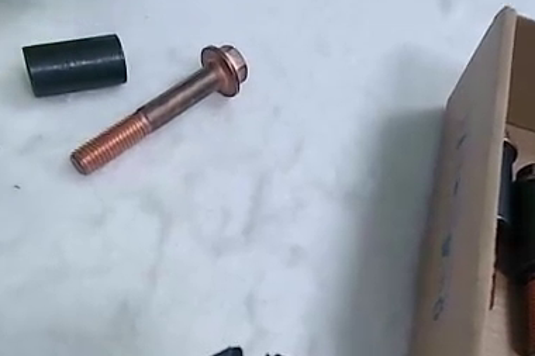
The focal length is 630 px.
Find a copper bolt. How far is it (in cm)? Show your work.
Position in the image: (220, 75)
Edge pixels: (94, 171), (241, 55)
Size in the image = sqrt((241 - 94)^2 + (171 - 55)^2) = 187 px
Real size: about 7.5 cm
Distance from the camera = focal length * real size / size in the image = 630 * 7.5 / 187 = 25.3 cm
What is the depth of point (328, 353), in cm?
22.1
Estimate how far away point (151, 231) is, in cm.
22.9
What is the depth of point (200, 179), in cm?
24.3
